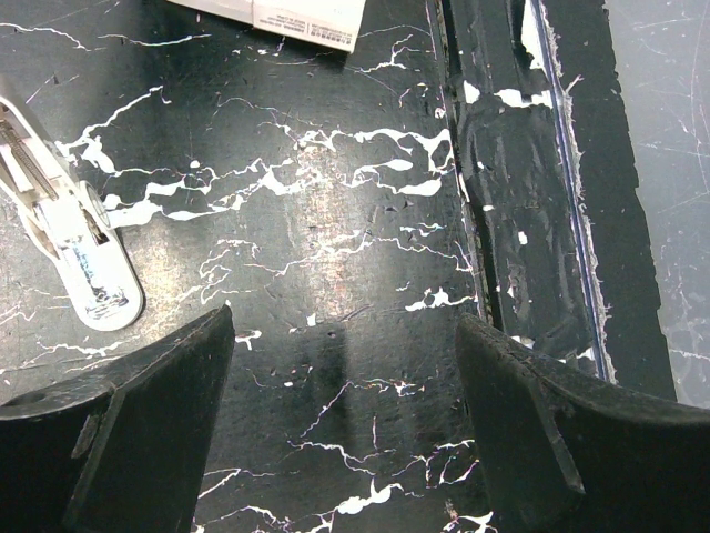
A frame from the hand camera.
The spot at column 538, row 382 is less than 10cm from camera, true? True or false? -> true
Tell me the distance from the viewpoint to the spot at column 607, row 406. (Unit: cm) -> 7.1cm
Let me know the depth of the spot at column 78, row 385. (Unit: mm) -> 84mm
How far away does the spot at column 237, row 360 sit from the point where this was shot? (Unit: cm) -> 21.5cm
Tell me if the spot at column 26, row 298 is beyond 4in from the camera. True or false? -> true
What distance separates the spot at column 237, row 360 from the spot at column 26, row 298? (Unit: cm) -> 9.9cm
